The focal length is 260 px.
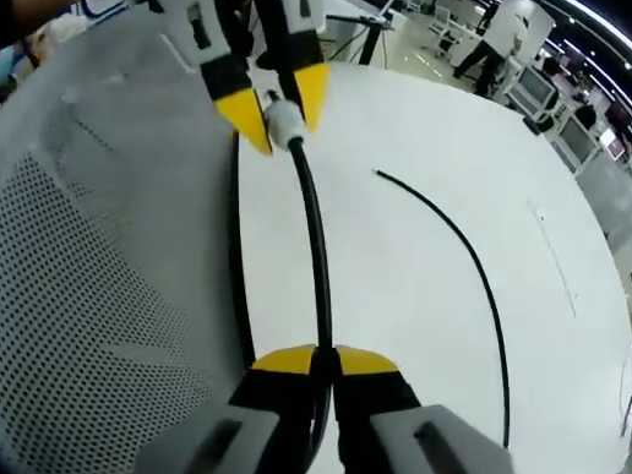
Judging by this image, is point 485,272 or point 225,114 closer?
point 225,114

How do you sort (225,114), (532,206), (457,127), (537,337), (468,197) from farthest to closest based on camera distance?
(457,127) > (532,206) > (468,197) > (537,337) > (225,114)

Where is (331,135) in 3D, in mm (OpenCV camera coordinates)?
(23, -158, 380)

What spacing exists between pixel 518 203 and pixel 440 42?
14.881 ft

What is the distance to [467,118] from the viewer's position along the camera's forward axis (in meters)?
0.54

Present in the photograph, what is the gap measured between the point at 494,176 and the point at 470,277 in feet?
0.90

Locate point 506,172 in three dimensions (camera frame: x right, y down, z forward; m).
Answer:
(0.428, -0.147, 0.455)

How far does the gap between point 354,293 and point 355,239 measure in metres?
0.07

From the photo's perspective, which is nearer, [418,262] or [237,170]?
[418,262]

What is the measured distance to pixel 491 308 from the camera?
0.916 feet

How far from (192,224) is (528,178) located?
2.347 ft

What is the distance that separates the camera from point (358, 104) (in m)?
0.45

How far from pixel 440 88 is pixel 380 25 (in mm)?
273

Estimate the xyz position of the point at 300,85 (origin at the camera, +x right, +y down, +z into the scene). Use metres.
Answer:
(-0.009, -0.083, 0.124)

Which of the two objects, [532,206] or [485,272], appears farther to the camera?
[532,206]

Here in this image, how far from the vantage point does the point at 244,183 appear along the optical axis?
30.7cm

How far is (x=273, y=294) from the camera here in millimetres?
248

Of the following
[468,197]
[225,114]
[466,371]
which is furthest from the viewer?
[468,197]

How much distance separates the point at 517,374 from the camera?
0.23m

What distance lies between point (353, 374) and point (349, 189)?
0.27m

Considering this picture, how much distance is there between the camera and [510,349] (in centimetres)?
25.2

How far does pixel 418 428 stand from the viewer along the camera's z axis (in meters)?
0.05

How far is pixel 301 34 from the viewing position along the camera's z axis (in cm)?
10.7
